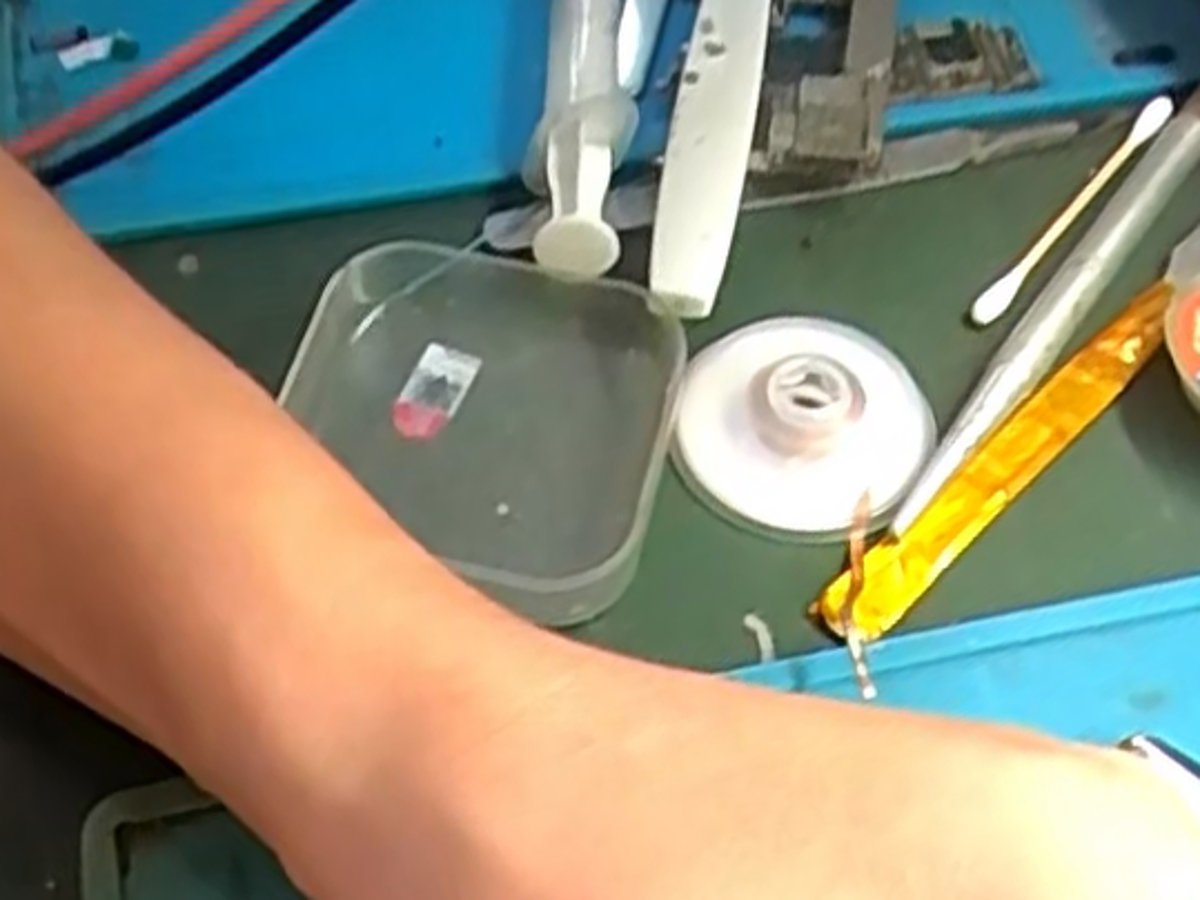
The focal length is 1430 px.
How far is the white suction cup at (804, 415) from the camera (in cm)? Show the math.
Edge pixels: (674, 427), (937, 427)
Real size across the line of sight ≈ 4.3 cm
Apparent size = 937 − 674 = 263 px
Depth = focal length × real size / apparent size = 1430 × 4.3 / 263 = 23.4 cm
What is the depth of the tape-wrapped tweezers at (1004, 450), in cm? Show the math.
Edge pixels: (824, 627), (1177, 292)
Real size across the line of sight ≈ 8.2 cm
Apparent size = √((1177 − 824)² + (627 − 292)²) = 487 px
Depth = focal length × real size / apparent size = 1430 × 8.2 / 487 = 24.1 cm
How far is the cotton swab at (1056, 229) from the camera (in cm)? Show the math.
Edge pixels: (1172, 98), (971, 325)
Real size across the line of sight ≈ 5.7 cm
Apparent size = √((1172 − 971)² + (325 − 98)²) = 303 px
Depth = focal length × real size / apparent size = 1430 × 5.7 / 303 = 26.9 cm
